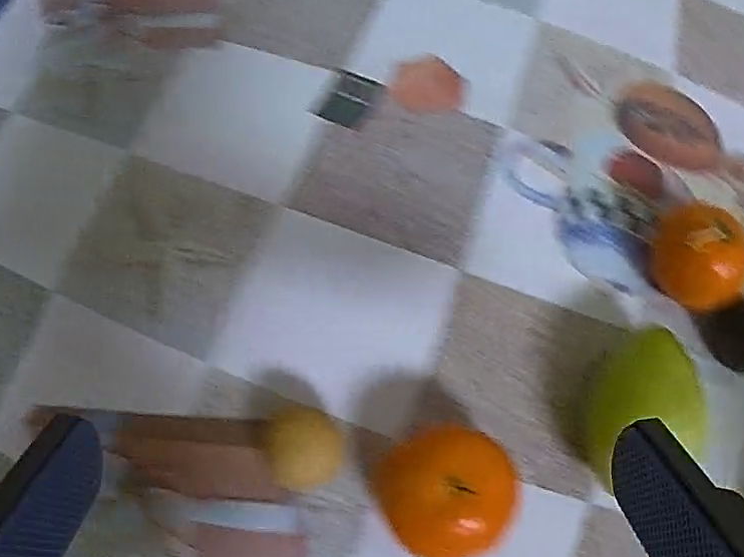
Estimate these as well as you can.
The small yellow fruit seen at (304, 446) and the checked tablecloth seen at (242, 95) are 13.9 centimeters apart.
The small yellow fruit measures 2.3 centimeters across.
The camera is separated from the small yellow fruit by 16.8 centimeters.
